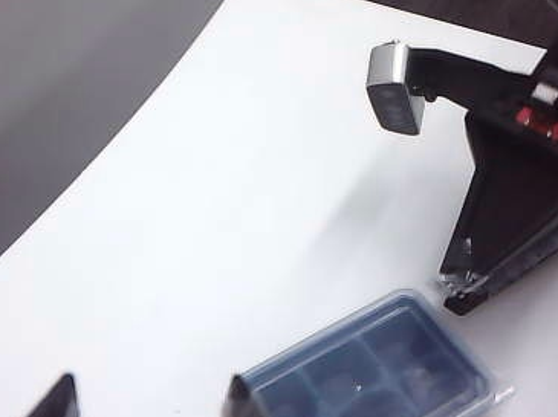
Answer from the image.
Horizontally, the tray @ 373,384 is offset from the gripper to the right.
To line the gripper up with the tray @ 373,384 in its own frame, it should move 8.4 cm to the right and 20.4 cm down.
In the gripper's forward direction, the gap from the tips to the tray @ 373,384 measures 17.1 cm.
